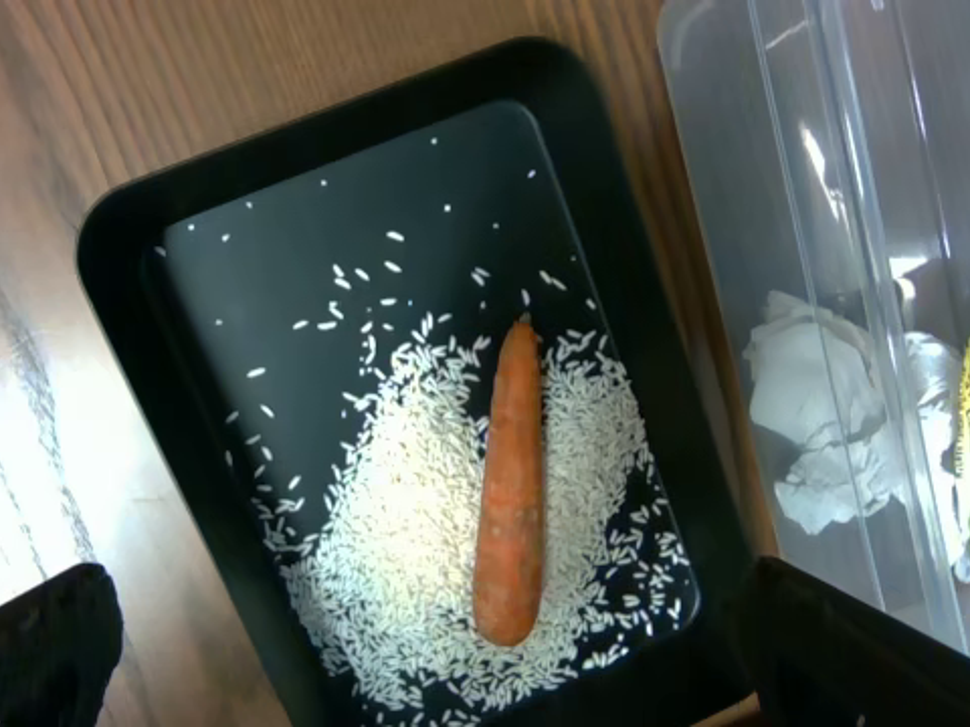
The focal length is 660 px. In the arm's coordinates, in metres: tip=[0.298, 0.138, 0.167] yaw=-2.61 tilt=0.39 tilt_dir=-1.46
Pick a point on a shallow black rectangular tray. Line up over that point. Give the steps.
Shallow black rectangular tray: pixel (669, 685)
Spot straight below the gripper: (347, 404)
Error right in the picture ~ 0.141 m
Error up in the picture ~ -0.127 m
Picture right, in the arm's axes = (cos(yaw), sin(yaw)) = (cos(-2.61), sin(-2.61)) = (-0.862, -0.507)
Picture up, in the arm's axes = (-sin(yaw), cos(yaw)) = (0.507, -0.862)
Move = error right * picture right + error up * picture up = 0.141 * (-0.862, -0.507) + (-0.127) * (0.507, -0.862) = (-0.186, 0.038) m
Goal = tip + move = (0.298, 0.138) + (-0.186, 0.038) = (0.112, 0.176) m
Length of the move = sqrt((-0.186)**2 + 0.038**2) = 0.190 m
Lined up to begin with (within 0.02 m)? 0.190 >= 0.02, so no
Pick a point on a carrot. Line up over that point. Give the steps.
Carrot: pixel (512, 515)
Spot straight below the gripper: (347, 404)
Error right in the picture ~ 0.062 m
Error up in the picture ~ -0.041 m
Picture right, in the arm's axes = (cos(yaw), sin(yaw)) = (cos(-2.61), sin(-2.61)) = (-0.862, -0.507)
Picture up, in the arm's axes = (-sin(yaw), cos(yaw)) = (0.507, -0.862)
Move = error right * picture right + error up * picture up = 0.062 * (-0.862, -0.507) + (-0.041) * (0.507, -0.862) = (-0.074, 0.004) m
Goal = tip + move = (0.298, 0.138) + (-0.074, 0.004) = (0.224, 0.142) m
Length of the move = sqrt((-0.074)**2 + 0.004**2) = 0.074 m
Lined up to begin with (within 0.02 m)? 0.074 >= 0.02, so no
